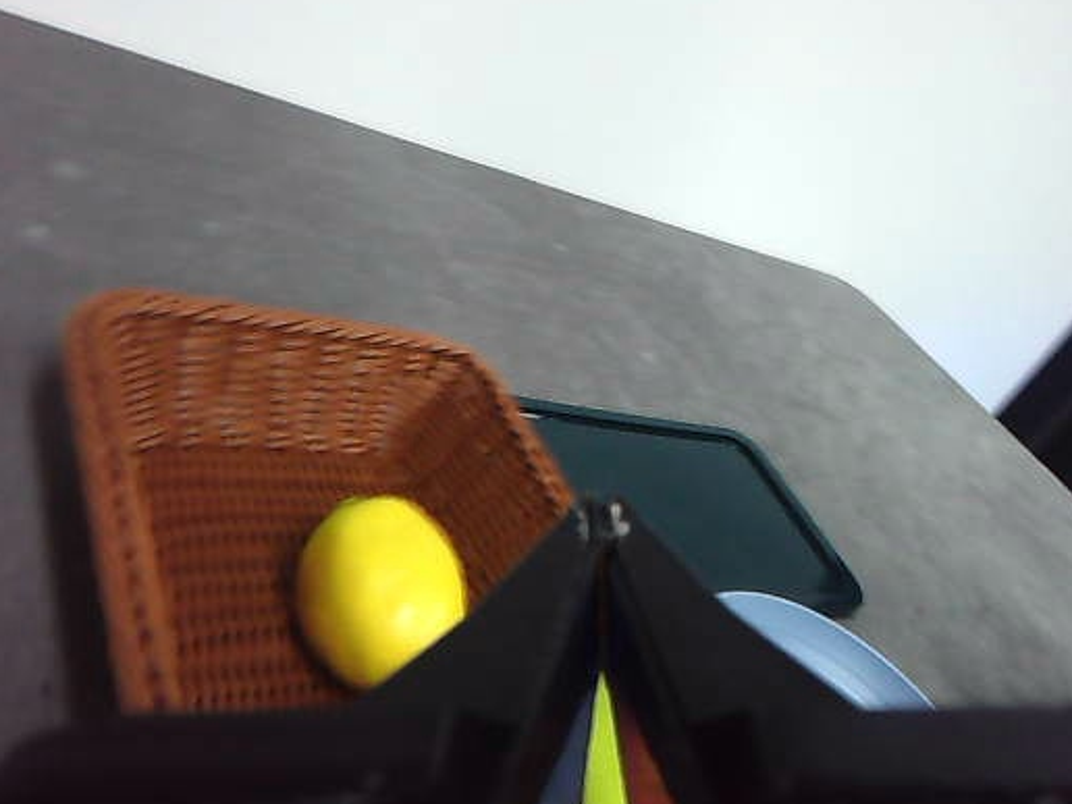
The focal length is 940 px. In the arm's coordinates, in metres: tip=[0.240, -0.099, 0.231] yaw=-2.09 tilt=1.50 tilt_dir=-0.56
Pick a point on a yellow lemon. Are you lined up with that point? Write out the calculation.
Yellow lemon: at (379, 584)
Going straight down, the gripper lands: below the image
Error right in the image ≈ -0.002 m
Error up in the image ≈ 0.147 m
Image right, in the arm's axes = (cos(yaw), sin(yaw)) = (cos(-2.09), sin(-2.09)) = (-0.496, -0.868)
Image up, in the arm's axes = (-sin(yaw), cos(yaw)) = (0.868, -0.496)
Move = error right × image right + error up × image up = -0.002 × (-0.496, -0.868) + 0.147 × (0.868, -0.496) = (0.129, -0.071) m
New position = tip + move = (0.240, -0.099) + (0.129, -0.071) = (0.369, -0.170) m
Distance to move = √(0.129² + (-0.071)²) = 0.147 m
Lined up (within 0.02 m)? 0.147 ≥ 0.02, so no
